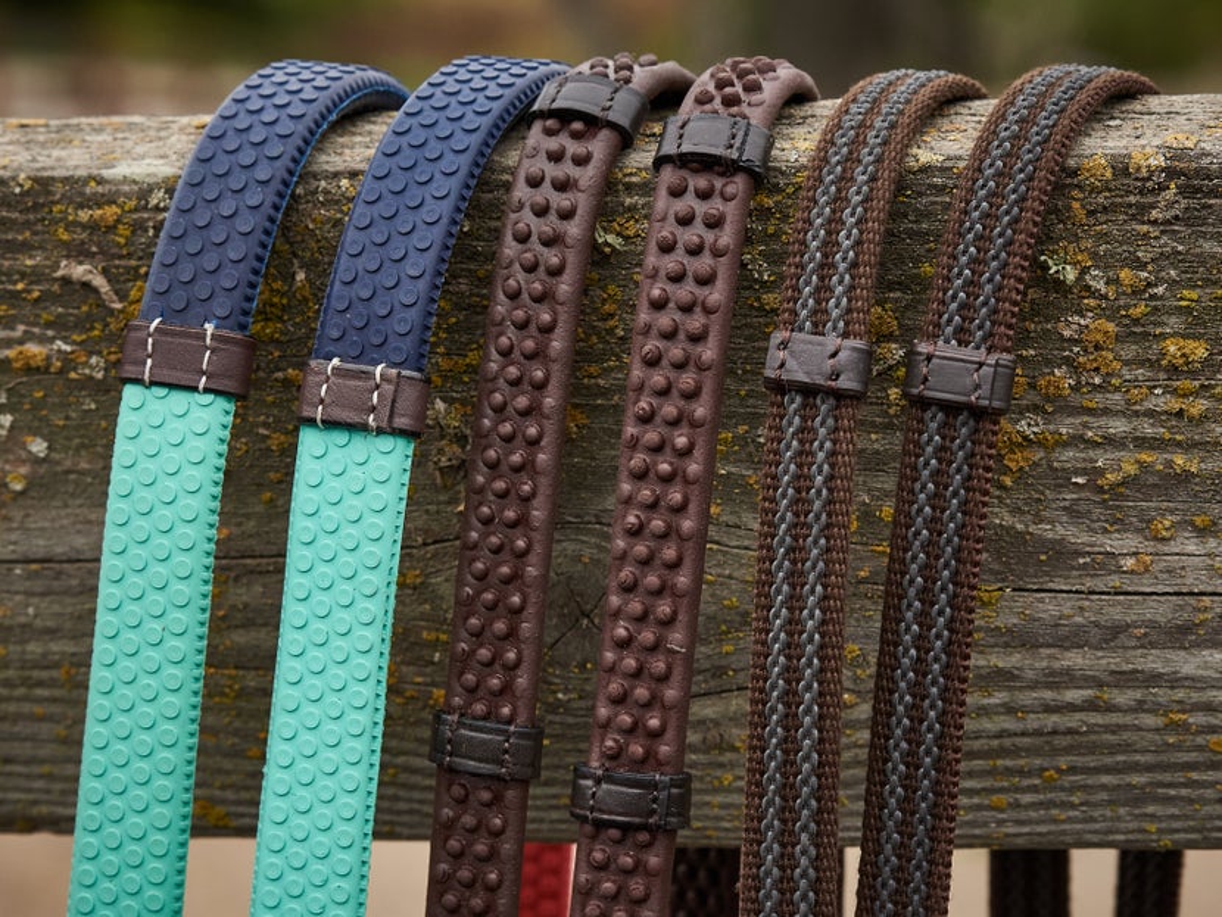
The distance between the lens and the leather loop fastener at (187, 356) is 36 cm.
